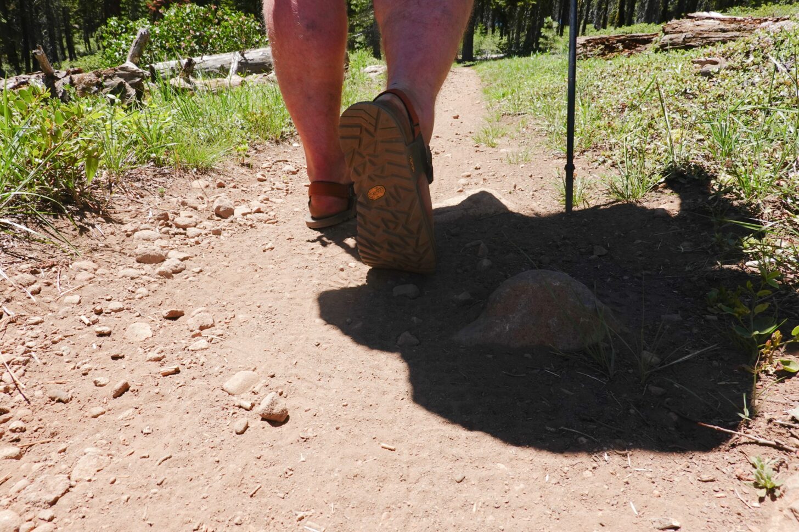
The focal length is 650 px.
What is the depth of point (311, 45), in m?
1.095
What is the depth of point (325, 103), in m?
1.162
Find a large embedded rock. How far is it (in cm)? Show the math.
Location: (540, 315)
Opposite edges: (455, 335), (609, 310)
Span in pixels = √((609 - 455)² + (335 - 310)²) = 156 px
Physical span ≈ 21.1 cm
Depth = focal length × physical span / span in pixels = 650 × 21.1 / 156 = 87.9 cm
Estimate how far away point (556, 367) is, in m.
0.840
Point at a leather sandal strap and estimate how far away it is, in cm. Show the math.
Location: (406, 108)
Opposite edges: (390, 89), (421, 133)
Span in pixels = √((421 - 390)² + (133 - 89)²) = 54 px
Physical span ≈ 7.5 cm
Depth = focal length × physical span / span in pixels = 650 × 7.5 / 54 = 90.3 cm
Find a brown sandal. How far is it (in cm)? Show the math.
Location: (388, 185)
Opposite edges: (374, 100), (406, 271)
Span in pixels = √((406 - 374)² + (271 - 100)²) = 174 px
Physical span ≈ 24.1 cm
Depth = focal length × physical span / span in pixels = 650 × 24.1 / 174 = 90.0 cm
